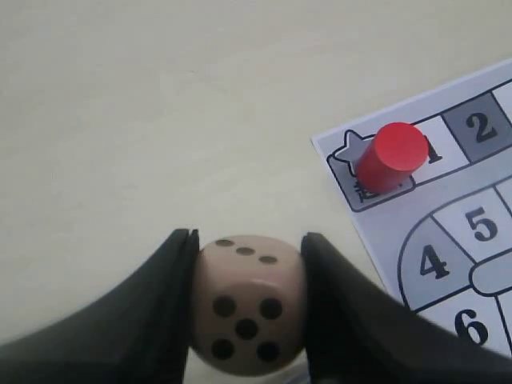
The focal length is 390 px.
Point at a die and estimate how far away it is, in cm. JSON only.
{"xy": [248, 307], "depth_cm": 10.0}
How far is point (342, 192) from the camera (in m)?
0.299
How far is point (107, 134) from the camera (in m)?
0.323
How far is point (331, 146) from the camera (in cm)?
31.1
